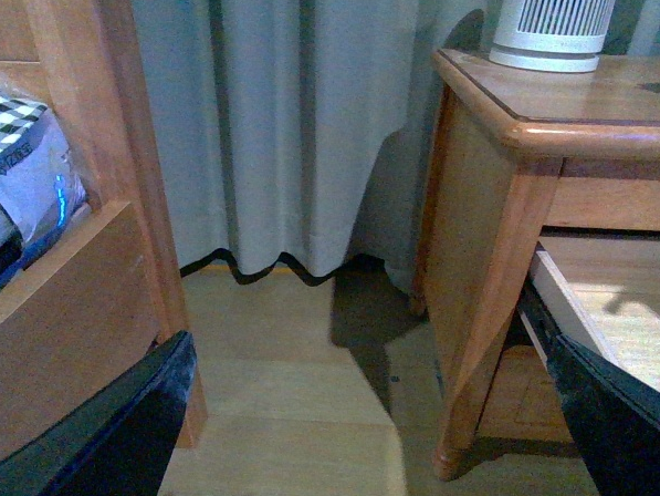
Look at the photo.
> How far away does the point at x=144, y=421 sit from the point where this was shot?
0.078 m, roughly.
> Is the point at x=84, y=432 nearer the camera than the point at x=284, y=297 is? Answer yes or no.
yes
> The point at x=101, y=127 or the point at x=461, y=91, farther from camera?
The point at x=461, y=91 sits farther back.
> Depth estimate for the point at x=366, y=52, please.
The point at x=366, y=52 sits about 0.746 m away.
